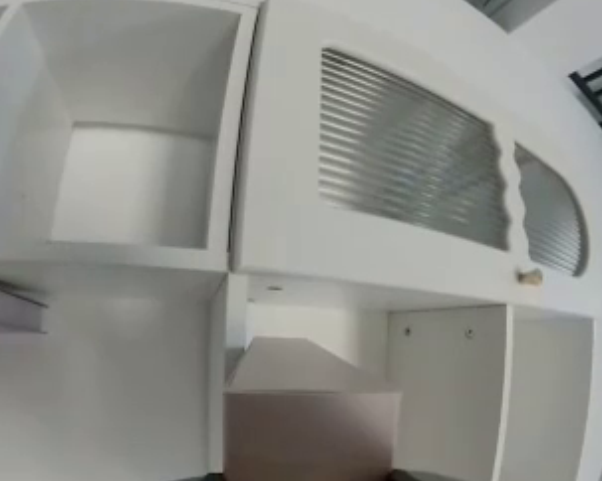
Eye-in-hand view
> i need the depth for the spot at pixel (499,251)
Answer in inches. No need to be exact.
Its depth is about 12 in.
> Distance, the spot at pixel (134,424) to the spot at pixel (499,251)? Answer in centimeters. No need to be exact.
Around 55 cm, point to point.
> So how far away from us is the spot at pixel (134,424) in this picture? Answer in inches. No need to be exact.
About 14 in.
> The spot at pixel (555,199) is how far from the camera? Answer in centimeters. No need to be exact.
That's 43 cm.
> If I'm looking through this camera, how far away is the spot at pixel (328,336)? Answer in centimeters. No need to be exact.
I'd estimate 49 cm.
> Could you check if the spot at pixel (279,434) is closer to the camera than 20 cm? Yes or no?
yes
